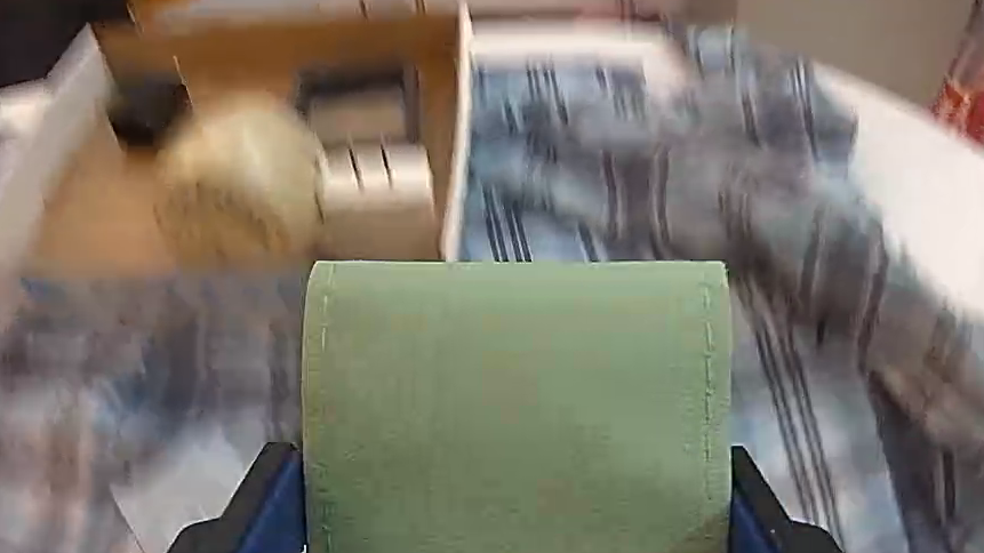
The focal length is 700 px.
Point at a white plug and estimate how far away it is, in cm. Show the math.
Pixel: (376, 191)
Endpoints: (320, 199), (434, 199)
Span in pixels = 434 - 320 = 114 px
Real span: about 4.6 cm
Distance = focal length * real span / span in pixels = 700 * 4.6 / 114 = 28.2 cm
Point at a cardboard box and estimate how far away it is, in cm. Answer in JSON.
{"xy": [97, 207], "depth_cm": 33.2}
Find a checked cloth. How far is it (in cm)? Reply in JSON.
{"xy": [902, 311], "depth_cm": 24.3}
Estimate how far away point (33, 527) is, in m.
0.224
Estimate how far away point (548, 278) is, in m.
0.109
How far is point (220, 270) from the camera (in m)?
0.263
